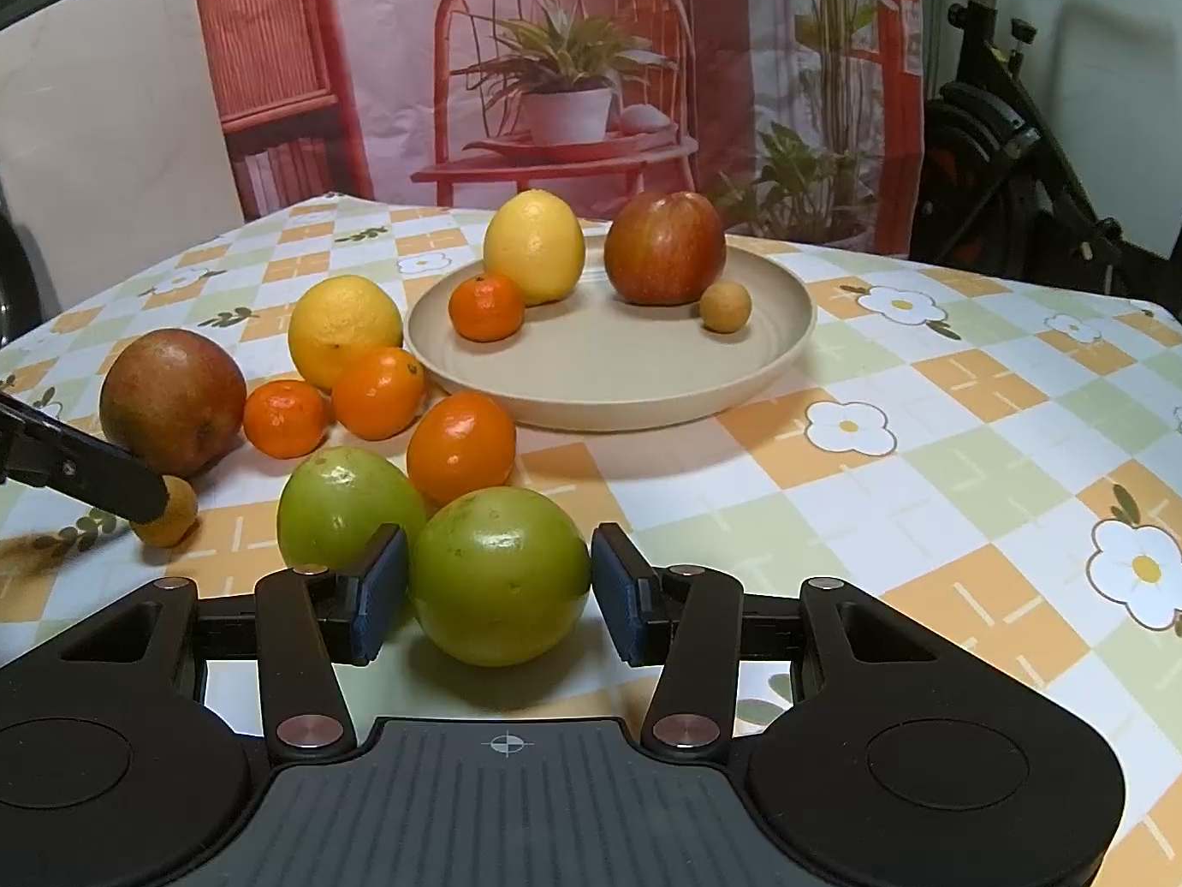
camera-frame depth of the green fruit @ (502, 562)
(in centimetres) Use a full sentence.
Looking through the camera, the green fruit @ (502, 562) is about 13.1 cm away.

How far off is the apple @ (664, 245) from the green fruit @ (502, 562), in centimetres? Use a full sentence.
distance from the green fruit @ (502, 562) to the apple @ (664, 245) is roughly 22.3 cm

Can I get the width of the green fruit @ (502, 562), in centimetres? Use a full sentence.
The physical width of the green fruit @ (502, 562) comes out to 4.1 cm.

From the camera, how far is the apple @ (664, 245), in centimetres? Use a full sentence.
The z-distance from the camera to the apple @ (664, 245) is 30.9 cm.

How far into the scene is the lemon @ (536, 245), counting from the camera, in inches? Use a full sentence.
Looking through the camera, the lemon @ (536, 245) is about 13.0 in away.

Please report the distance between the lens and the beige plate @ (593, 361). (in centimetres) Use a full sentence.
Looking through the camera, the beige plate @ (593, 361) is about 29.6 cm away.

